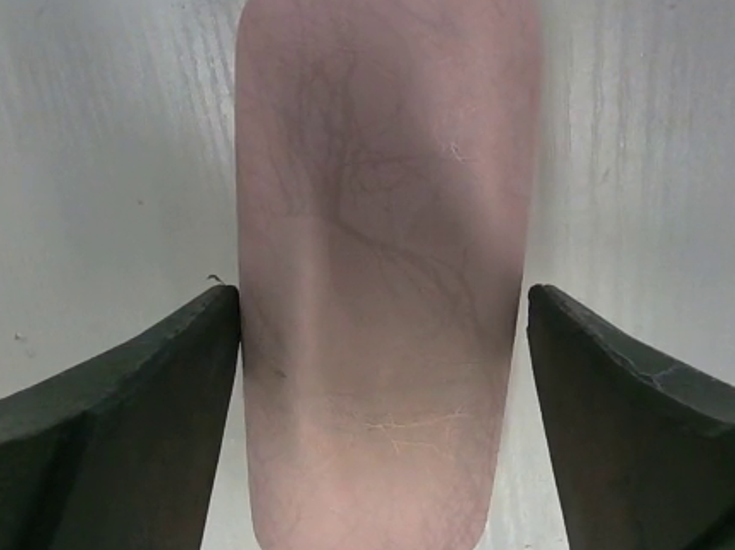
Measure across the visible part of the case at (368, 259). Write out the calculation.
Physical size ~ 5.8 cm
Endpoints: (240, 259), (523, 259)
Size in pixels = 523 - 240 = 283 px
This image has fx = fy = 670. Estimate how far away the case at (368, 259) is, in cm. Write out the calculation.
Depth = focal length * physical size / size in pixels = 670 * 5.8 / 283 = 13.7 cm
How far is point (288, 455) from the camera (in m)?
0.145
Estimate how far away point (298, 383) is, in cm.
13.7
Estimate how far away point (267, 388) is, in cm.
14.1
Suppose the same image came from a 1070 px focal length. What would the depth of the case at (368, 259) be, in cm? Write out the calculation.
Depth = focal length * physical size / size in pixels = 1070 * 5.8 / 283 = 21.9 cm
